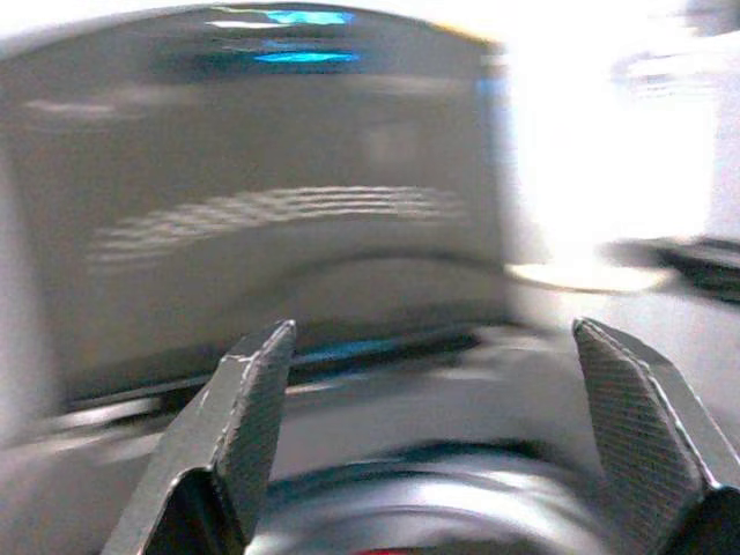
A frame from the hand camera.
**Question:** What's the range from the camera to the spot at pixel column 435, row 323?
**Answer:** 449 mm

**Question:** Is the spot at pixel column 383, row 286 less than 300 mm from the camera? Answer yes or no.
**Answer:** no

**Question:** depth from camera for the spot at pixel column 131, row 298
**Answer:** 370 mm

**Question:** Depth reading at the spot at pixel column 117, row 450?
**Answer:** 346 mm

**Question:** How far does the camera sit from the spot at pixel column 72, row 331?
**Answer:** 360 mm

